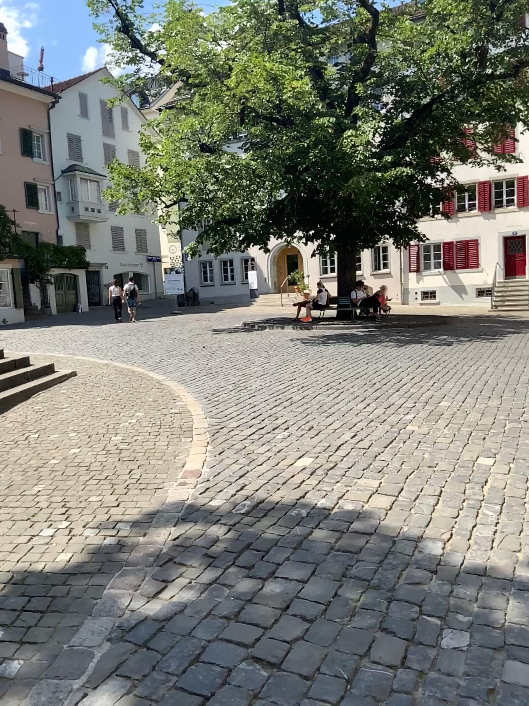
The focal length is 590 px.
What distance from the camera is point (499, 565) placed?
2963 millimetres

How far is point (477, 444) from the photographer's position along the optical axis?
479 cm

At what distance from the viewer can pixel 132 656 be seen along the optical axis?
241 centimetres

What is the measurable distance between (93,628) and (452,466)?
9.23 feet

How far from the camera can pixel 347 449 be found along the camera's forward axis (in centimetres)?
487

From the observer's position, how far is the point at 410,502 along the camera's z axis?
3.82 metres

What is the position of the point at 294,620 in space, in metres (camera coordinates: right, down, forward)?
(0.13, 1.17, 2.55)

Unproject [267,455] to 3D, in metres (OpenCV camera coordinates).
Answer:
(0.01, 0.86, 4.83)

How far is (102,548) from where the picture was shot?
336 centimetres

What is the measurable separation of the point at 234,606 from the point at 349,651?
0.60 meters

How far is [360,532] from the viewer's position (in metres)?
3.41

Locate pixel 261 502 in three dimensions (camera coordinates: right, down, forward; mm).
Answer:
(-26, 1009, 3922)

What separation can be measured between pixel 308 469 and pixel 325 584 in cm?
167

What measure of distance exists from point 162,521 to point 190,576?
2.41 feet

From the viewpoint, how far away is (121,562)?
3.19 metres

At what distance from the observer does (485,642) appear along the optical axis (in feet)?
7.73
